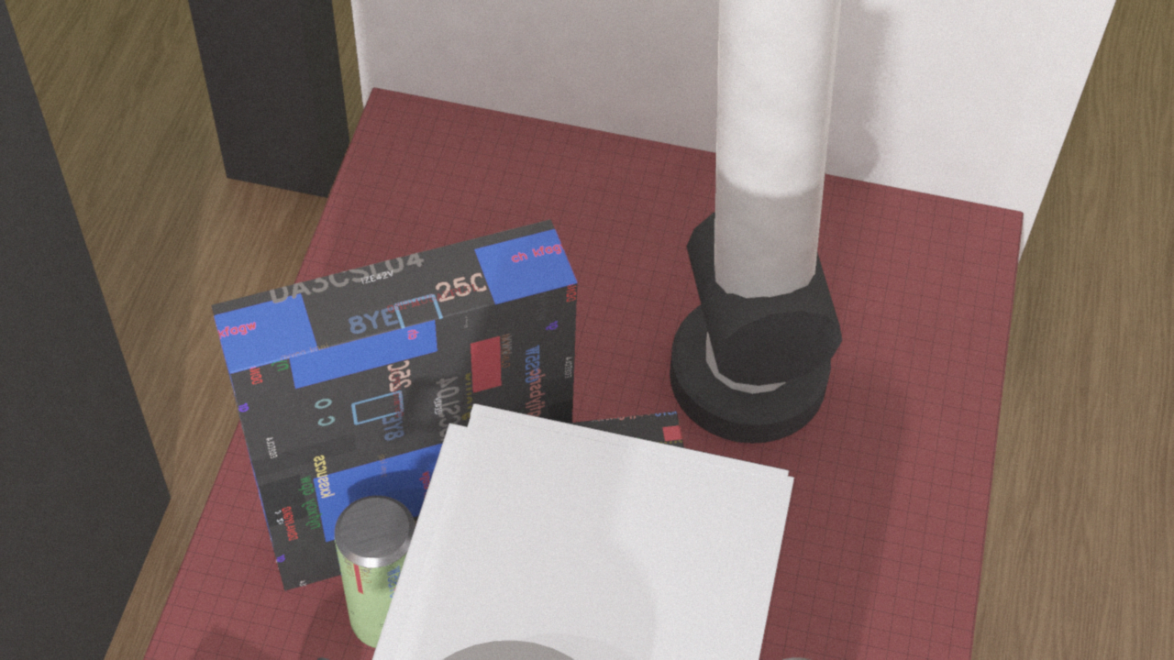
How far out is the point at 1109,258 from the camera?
2.64 meters

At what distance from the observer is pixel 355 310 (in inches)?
42.98

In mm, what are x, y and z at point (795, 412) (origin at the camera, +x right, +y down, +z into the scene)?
(156, 62, 1359)

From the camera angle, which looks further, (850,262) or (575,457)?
(850,262)

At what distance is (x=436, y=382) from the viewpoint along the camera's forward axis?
1146 mm

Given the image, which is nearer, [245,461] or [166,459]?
[245,461]

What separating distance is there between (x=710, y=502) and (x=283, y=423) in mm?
304

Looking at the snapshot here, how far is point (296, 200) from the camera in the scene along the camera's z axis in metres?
2.66

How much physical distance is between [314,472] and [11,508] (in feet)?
2.65

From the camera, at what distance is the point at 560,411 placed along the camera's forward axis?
4.019 feet

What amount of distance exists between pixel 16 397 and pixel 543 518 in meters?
1.03

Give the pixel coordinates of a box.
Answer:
(391, 376)

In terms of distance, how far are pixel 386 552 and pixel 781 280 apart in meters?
0.33

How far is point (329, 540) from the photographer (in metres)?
1.26

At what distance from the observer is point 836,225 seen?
4.928 feet

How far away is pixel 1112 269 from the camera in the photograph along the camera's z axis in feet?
8.62

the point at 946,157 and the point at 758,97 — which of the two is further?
the point at 946,157

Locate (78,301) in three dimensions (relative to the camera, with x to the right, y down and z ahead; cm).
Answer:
(-54.3, -3.1, 193.5)
